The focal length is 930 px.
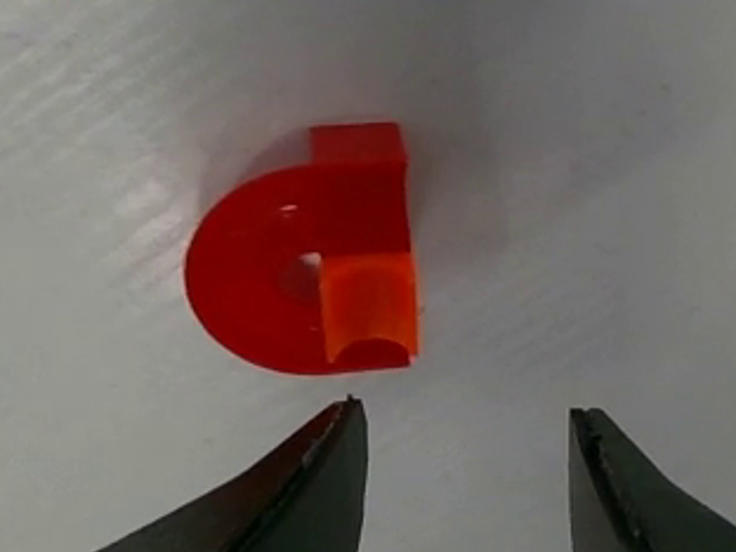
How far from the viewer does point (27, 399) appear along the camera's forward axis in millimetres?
192

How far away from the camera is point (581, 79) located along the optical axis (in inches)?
6.59

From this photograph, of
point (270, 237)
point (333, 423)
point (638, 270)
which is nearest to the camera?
point (333, 423)

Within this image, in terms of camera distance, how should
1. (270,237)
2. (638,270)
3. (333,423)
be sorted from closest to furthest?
(333,423), (270,237), (638,270)

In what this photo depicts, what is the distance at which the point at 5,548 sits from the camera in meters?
0.210

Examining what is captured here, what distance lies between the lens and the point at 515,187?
0.177 meters

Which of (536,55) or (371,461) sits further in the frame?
(371,461)

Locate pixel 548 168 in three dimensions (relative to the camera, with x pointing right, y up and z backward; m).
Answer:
(0.035, 0.021, -0.176)

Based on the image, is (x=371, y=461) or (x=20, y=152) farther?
(x=371, y=461)

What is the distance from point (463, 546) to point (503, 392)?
0.151 ft

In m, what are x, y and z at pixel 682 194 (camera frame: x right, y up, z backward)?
(0.063, 0.017, -0.180)

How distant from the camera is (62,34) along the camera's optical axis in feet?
0.521

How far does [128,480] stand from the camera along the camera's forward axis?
0.204 metres

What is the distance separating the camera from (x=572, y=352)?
197 millimetres

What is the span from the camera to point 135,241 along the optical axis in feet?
0.582

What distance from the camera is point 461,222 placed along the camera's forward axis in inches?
7.08

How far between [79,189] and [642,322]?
0.376ft

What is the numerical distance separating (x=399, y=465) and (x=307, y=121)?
82 mm

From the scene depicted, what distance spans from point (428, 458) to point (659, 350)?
5.7 centimetres

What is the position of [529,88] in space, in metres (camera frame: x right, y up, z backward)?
(0.030, 0.034, -0.168)

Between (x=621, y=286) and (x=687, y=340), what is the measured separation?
23 millimetres

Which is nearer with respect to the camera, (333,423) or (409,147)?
(333,423)

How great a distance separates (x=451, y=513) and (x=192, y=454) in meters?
0.061
